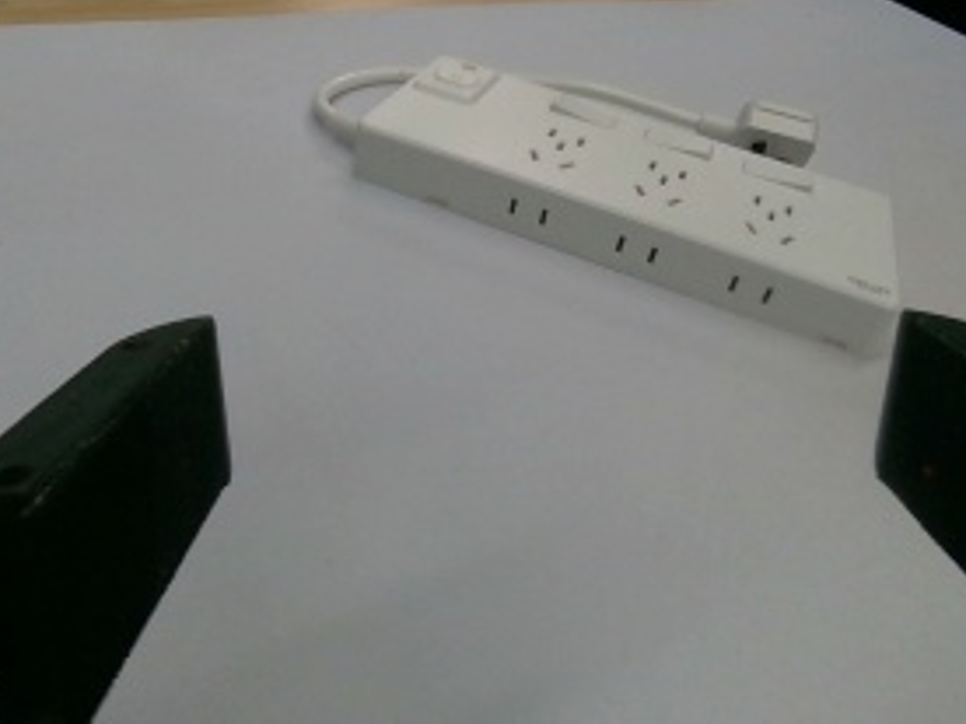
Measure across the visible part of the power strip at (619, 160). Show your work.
Actual size ≈ 25.3 cm
Edge pixels: (366, 74), (895, 255)
Size in pixels = √((895 − 366)² + (255 − 74)²) = 559 px
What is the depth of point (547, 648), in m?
0.18
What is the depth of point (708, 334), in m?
0.27
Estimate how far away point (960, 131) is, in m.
0.45
